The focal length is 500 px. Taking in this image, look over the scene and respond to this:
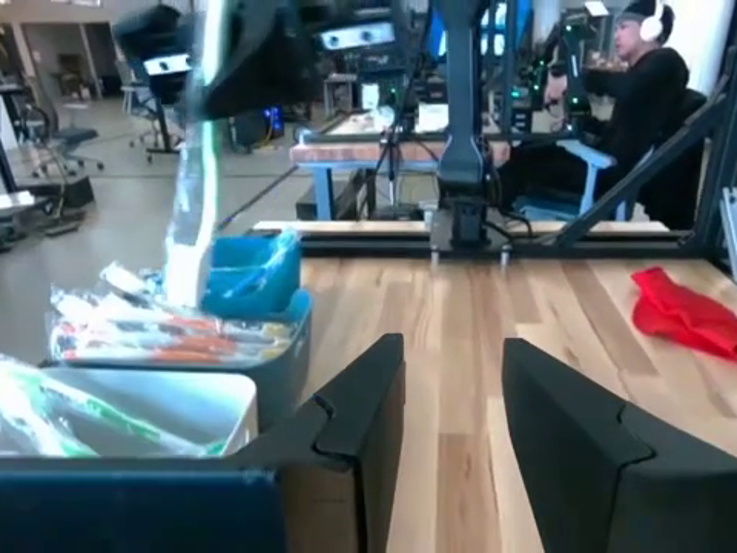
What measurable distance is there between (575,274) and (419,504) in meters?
0.460

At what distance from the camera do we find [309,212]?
94.90 inches

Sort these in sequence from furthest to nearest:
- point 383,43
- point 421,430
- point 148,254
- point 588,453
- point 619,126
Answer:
point 148,254 > point 619,126 > point 421,430 > point 383,43 > point 588,453

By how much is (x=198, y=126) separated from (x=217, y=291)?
0.370 metres

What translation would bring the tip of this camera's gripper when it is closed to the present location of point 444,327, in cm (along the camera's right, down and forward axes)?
(7.2, 4.1, 47.8)

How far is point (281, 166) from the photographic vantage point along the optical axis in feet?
16.684

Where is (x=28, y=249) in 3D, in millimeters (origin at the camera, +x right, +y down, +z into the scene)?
(-2250, -177, 3484)

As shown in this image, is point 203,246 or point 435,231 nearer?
point 203,246

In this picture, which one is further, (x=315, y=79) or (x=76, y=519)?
(x=315, y=79)

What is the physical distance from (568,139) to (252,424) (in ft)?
5.726

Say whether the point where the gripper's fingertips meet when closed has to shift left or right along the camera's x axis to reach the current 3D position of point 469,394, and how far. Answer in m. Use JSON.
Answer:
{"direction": "right", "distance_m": 0.078}

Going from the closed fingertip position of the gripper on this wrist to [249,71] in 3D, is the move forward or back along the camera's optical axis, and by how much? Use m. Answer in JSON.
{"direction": "forward", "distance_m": 0.172}

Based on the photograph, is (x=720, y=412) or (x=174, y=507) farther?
(x=720, y=412)

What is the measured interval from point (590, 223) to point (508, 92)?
134.2 cm

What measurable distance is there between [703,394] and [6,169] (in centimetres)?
476.3

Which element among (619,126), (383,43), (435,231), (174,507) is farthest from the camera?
(619,126)

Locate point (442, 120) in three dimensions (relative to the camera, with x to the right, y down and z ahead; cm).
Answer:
(29.7, -61.4, 194.9)

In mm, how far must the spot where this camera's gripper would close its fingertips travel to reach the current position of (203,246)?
215

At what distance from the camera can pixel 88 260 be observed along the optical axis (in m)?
3.247

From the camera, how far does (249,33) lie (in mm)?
278

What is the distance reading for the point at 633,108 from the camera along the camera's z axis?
1686 mm

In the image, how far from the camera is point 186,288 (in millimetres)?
269

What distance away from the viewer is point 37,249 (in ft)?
11.397

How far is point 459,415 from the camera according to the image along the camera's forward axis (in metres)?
0.444

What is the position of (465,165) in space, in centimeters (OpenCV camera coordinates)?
(14.1, -16.0, 70.8)

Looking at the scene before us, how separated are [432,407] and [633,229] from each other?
1.786 ft

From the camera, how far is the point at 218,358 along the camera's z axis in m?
0.461
